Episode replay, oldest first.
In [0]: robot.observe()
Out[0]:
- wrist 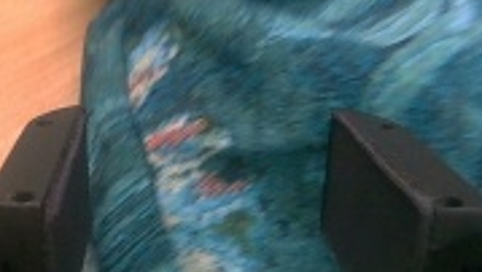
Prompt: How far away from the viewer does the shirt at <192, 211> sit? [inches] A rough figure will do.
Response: The shirt at <192, 211> lies at roughly 4 inches from the camera.

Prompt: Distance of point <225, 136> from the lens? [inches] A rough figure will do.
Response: The camera sees point <225, 136> at a depth of 5 inches.

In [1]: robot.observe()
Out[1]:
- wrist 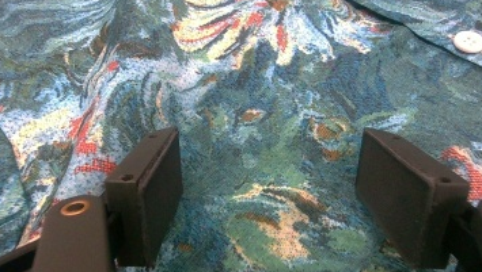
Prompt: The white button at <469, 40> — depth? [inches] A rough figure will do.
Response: From the lens, the white button at <469, 40> is about 5 inches away.

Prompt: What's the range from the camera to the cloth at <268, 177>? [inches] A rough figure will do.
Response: Measured from the camera, the cloth at <268, 177> is 4 inches away.

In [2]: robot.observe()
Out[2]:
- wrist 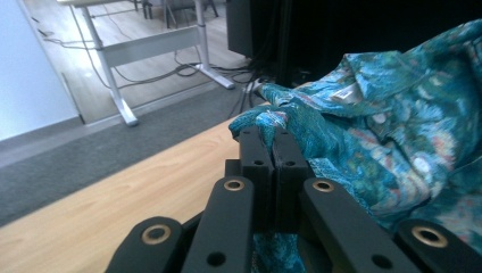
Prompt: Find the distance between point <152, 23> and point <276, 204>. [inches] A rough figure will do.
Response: The Euclidean distance from point <152, 23> to point <276, 204> measures 140 inches.

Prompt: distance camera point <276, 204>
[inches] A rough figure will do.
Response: By my estimate, point <276, 204> is 3 inches from the camera.

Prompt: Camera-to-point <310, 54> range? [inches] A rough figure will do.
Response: Point <310, 54> appears at a camera distance of 63 inches.

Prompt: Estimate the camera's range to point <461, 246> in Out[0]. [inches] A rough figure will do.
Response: Point <461, 246> in Out[0] is at a depth of 3 inches.

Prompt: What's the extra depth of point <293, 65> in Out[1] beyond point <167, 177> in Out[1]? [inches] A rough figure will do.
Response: The additional distance from the camera to point <293, 65> in Out[1], beyond point <167, 177> in Out[1], is 2 inches.

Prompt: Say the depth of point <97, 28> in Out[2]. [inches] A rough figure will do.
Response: The scene depth at point <97, 28> in Out[2] is 119 inches.

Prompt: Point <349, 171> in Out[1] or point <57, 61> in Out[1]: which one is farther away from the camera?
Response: Of the pair point <349, 171> in Out[1] and point <57, 61> in Out[1], the one farther out is point <57, 61> in Out[1].

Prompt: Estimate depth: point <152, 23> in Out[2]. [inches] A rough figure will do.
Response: Point <152, 23> in Out[2] appears at a camera distance of 123 inches.

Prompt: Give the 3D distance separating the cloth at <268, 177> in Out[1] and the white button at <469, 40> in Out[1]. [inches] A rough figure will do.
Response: The distance from the cloth at <268, 177> in Out[1] to the white button at <469, 40> in Out[1] is 5 inches.

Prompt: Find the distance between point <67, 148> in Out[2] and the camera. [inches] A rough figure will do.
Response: Seen from the camera, point <67, 148> in Out[2] lies at a depth of 55 inches.

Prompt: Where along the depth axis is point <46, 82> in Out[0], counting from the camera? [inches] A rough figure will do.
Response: The depth of point <46, 82> in Out[0] is 6 inches.

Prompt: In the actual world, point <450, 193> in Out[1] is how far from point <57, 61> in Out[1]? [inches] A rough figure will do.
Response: Point <450, 193> in Out[1] and point <57, 61> in Out[1] sit about 6 inches from each other.

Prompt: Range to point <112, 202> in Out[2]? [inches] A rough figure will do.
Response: The camera is separated from point <112, 202> in Out[2] by 14 inches.

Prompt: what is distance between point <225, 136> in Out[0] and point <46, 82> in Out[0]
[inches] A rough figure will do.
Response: In the real scene, point <225, 136> in Out[0] and point <46, 82> in Out[0] are separated by 2 inches, point to point.

